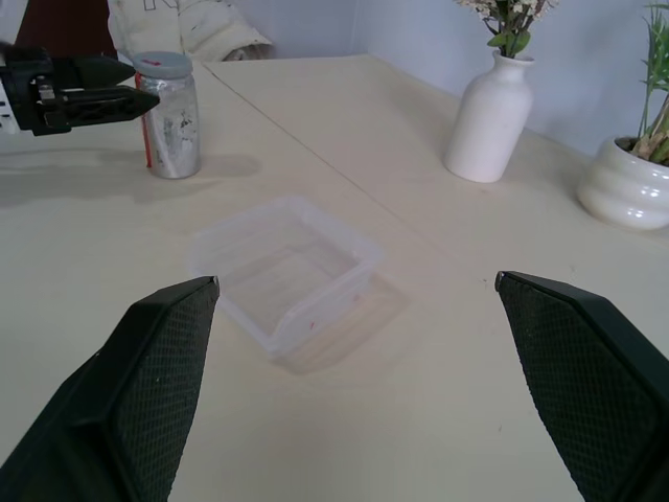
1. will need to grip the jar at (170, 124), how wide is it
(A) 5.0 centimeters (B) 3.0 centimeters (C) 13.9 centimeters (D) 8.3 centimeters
A
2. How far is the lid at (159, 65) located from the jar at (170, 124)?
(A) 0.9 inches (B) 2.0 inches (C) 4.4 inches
B
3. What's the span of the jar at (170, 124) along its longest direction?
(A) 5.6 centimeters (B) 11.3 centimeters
B
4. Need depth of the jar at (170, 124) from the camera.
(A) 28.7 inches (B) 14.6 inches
B
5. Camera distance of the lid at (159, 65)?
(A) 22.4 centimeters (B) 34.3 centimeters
B
